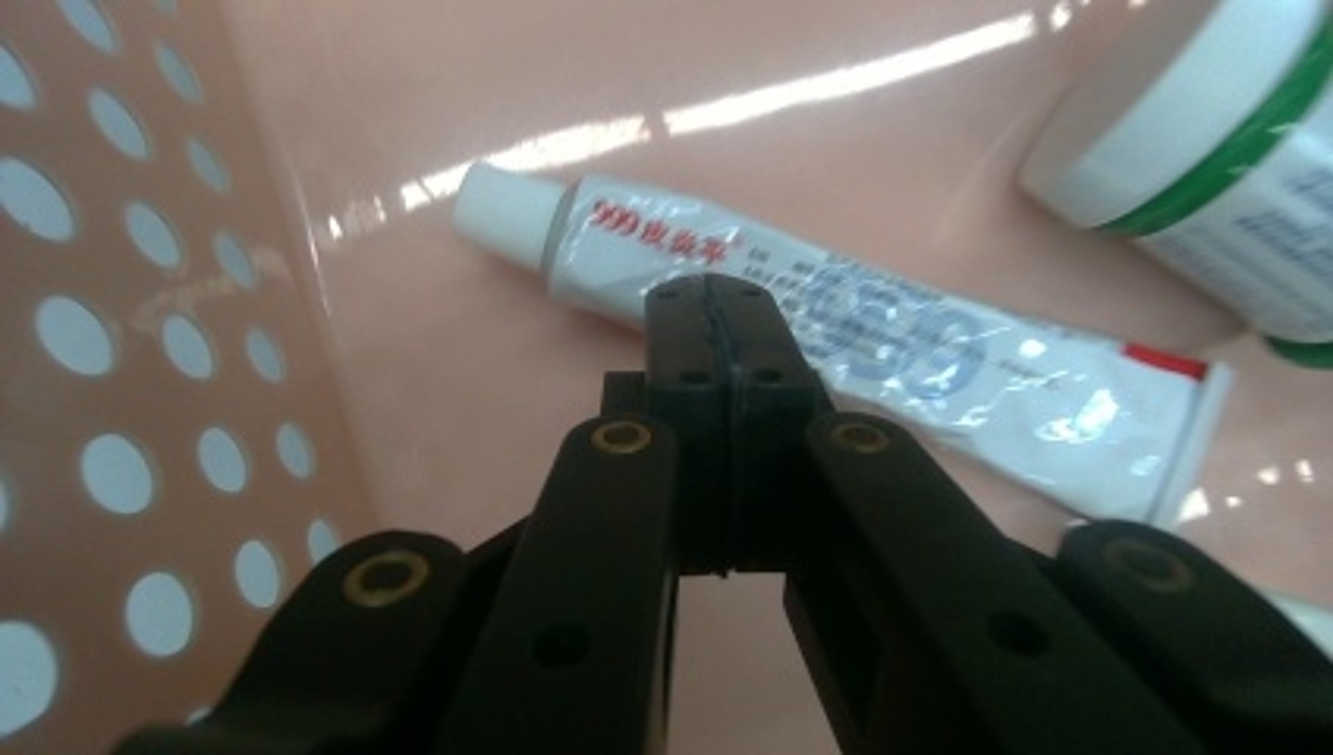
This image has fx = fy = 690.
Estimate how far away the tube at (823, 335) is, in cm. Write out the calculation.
True size ≈ 13.9 cm
Edge pixels: (453, 219), (1203, 455)
Apparent size = sqrt((1203 - 453)^2 + (455 - 219)^2) = 786 px
Distance = focal length * true size / apparent size = 690 * 13.9 / 786 = 12.2 cm
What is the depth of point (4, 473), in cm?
6.4
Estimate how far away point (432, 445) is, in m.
0.126
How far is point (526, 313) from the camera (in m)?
0.126
